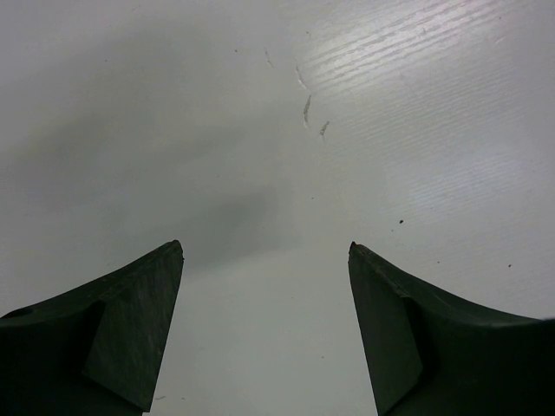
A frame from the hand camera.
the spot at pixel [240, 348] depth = 0.290 m
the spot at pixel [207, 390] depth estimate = 0.308 m
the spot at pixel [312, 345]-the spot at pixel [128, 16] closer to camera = the spot at pixel [128, 16]
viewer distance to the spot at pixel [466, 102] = 0.215 m
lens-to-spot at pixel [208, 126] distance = 0.215 m
